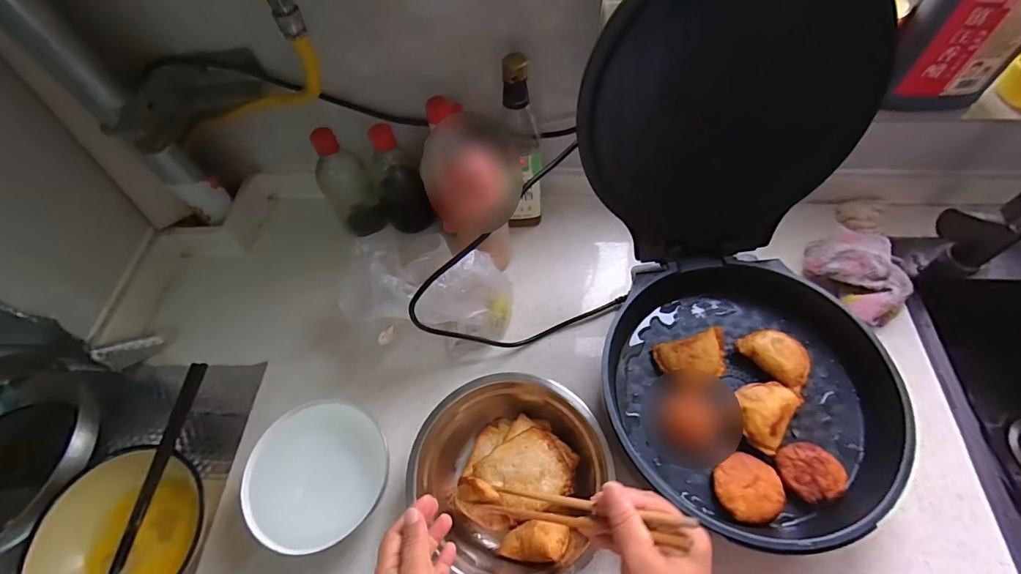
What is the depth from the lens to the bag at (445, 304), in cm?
59.8
